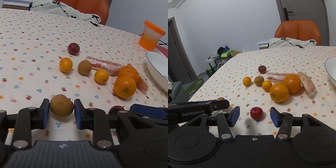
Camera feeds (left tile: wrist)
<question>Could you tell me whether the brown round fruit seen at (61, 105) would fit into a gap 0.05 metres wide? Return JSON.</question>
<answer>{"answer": true}</answer>
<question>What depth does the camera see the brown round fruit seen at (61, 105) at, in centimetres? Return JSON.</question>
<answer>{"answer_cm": 14.7}</answer>
